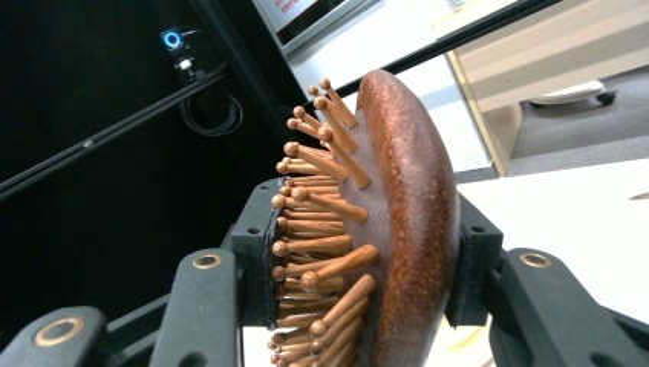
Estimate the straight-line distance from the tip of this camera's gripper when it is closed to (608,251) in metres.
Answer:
0.279

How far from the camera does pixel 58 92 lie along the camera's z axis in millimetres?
1121

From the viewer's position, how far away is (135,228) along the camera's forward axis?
4.097 ft

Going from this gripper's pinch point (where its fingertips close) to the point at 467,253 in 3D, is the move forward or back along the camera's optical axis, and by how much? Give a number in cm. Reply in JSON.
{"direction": "back", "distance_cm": 2.9}

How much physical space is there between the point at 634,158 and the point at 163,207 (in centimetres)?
175.4

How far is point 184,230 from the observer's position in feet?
4.482

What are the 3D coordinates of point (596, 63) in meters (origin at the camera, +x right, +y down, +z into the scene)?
(0.896, -0.394, 1.084)

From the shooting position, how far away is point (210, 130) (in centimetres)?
146.5

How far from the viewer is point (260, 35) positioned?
4.664 feet

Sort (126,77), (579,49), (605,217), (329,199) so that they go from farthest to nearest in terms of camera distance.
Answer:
(126,77) > (579,49) > (605,217) > (329,199)

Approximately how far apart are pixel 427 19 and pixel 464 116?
16.54 inches

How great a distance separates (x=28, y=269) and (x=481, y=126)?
1.716 m

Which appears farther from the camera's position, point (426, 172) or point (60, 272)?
point (60, 272)

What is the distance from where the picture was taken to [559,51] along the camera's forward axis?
1111 millimetres

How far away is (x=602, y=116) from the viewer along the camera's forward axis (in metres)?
1.449

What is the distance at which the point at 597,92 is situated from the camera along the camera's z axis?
150.1 centimetres

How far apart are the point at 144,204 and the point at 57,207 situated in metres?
0.265

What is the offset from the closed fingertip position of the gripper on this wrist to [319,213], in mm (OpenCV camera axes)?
(-10, 2, -13)

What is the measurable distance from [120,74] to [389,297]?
148.0 cm

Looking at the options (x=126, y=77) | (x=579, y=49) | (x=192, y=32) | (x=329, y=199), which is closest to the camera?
(x=329, y=199)

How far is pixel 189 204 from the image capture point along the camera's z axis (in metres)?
1.387

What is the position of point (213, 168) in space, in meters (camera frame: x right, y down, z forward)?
(-0.484, -0.062, 1.465)

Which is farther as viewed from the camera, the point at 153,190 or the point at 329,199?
the point at 153,190

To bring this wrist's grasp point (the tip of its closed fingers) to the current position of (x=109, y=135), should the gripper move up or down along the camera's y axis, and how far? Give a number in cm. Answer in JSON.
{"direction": "up", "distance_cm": 17.2}

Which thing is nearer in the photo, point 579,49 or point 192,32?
point 579,49

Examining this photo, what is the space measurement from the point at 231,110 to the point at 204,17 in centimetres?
39.8

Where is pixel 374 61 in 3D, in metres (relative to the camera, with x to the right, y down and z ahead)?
(0.219, -0.525, 1.435)
